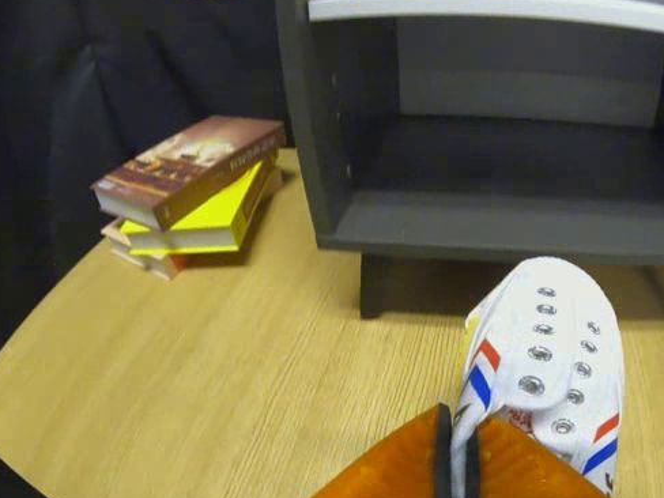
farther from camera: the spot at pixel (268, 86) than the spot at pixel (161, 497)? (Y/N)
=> Y.
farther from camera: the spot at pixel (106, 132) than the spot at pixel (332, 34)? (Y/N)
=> Y.
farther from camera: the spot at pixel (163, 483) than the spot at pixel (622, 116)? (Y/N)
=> N.
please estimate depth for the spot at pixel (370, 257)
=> 0.409 m.
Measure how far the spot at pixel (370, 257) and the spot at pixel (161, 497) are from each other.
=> 0.334 m.
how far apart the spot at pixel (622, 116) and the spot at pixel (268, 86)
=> 0.592 m.
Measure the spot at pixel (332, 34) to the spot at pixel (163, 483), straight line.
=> 0.458 m.
